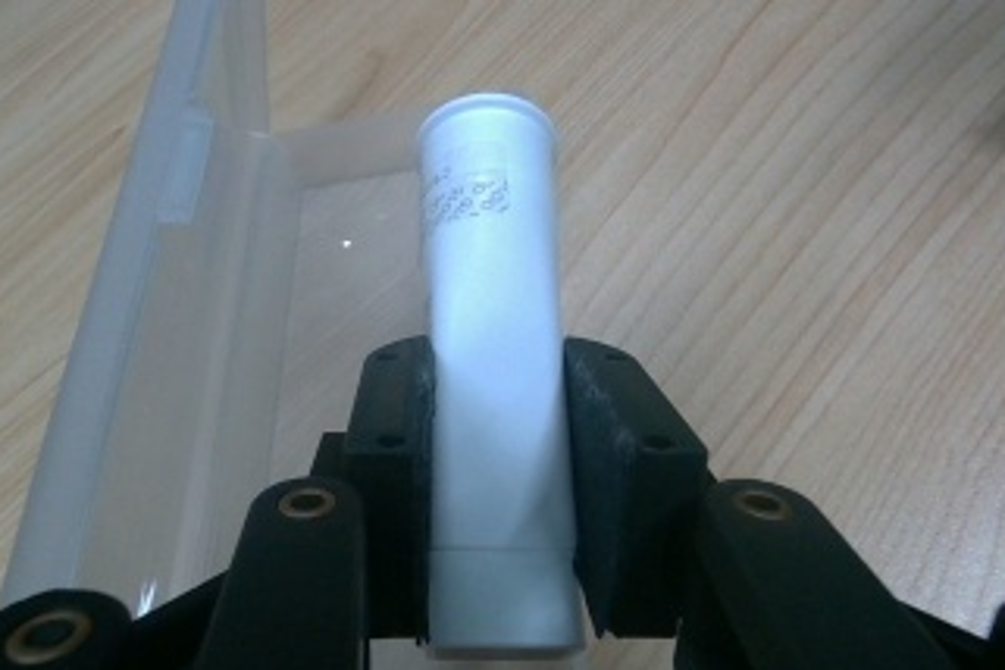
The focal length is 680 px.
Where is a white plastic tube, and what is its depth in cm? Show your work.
Position in the image: (489, 295)
Opposite edges: (437, 377), (562, 374)
Size in the image = √((562 - 437)² + (377 - 374)²) = 125 px
True size ≈ 1.8 cm
Distance = focal length · true size / size in the image = 680 · 1.8 / 125 = 9.8 cm
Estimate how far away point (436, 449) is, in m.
0.10
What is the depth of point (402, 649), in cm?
13.2
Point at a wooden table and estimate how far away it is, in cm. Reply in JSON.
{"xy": [831, 236], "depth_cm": 15.7}
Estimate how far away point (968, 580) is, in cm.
11.9
